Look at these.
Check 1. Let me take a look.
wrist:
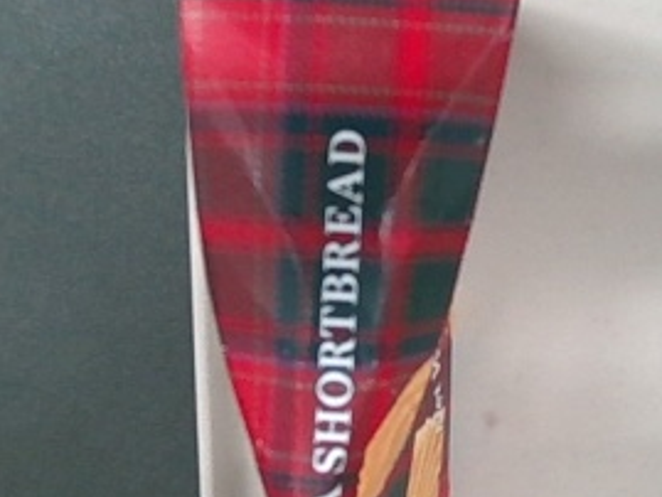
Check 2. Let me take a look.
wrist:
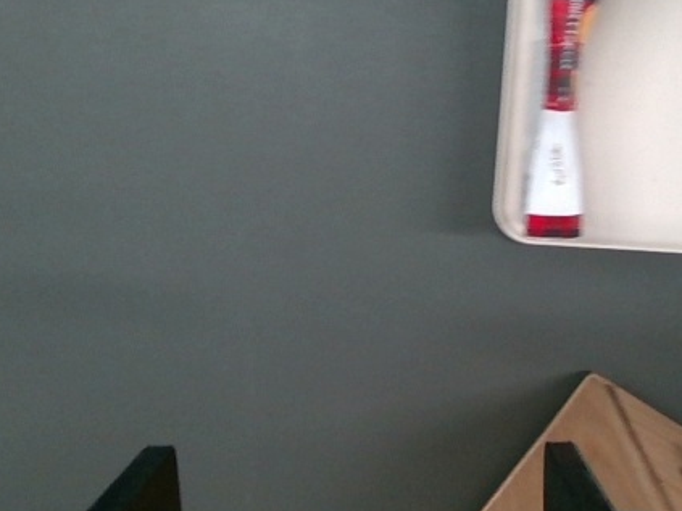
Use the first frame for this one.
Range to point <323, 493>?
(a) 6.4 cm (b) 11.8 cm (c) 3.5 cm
b
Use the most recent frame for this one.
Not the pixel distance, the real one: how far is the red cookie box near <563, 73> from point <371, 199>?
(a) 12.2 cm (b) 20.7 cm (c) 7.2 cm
b
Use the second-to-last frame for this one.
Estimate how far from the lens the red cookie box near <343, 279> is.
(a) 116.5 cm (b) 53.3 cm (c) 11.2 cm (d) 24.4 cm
c
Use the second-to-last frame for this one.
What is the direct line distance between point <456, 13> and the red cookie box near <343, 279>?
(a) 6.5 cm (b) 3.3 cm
b
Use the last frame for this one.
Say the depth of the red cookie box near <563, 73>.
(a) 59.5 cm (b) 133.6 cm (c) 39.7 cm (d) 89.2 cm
c
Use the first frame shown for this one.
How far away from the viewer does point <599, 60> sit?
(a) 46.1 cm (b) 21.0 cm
b
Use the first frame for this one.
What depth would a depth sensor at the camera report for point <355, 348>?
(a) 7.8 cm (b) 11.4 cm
b
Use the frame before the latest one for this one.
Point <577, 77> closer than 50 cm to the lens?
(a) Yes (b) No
a
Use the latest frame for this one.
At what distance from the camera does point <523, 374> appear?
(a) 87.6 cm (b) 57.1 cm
b
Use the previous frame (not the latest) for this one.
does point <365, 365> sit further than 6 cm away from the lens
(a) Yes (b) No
a
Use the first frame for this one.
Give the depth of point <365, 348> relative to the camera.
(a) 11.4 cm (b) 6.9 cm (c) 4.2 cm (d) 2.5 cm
a
